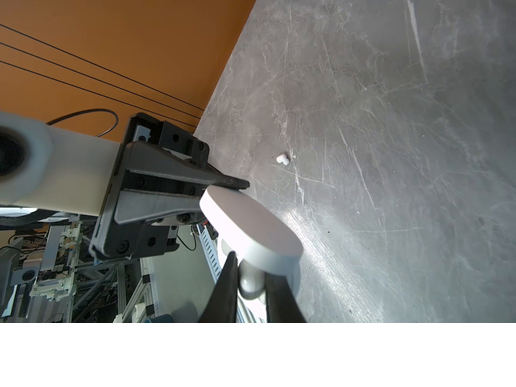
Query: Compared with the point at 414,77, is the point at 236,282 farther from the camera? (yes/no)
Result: no
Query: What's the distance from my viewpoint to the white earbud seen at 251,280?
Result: Maybe 7.5 centimetres.
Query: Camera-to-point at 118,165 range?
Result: 12.9 centimetres.
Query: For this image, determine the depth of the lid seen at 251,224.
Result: Somewhere near 7.9 centimetres.
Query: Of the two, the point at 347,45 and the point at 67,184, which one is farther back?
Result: That would be the point at 347,45.
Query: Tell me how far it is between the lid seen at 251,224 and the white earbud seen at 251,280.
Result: About 2.1 centimetres.
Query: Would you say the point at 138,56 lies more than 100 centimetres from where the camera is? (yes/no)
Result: no
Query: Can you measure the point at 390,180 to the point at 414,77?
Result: My estimate is 13.3 centimetres.
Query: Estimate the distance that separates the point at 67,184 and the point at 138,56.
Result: My estimate is 54.1 centimetres.
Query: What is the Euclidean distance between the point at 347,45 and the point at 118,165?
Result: Roughly 37.0 centimetres in a straight line.
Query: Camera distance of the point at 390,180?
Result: Maybe 24.2 centimetres.
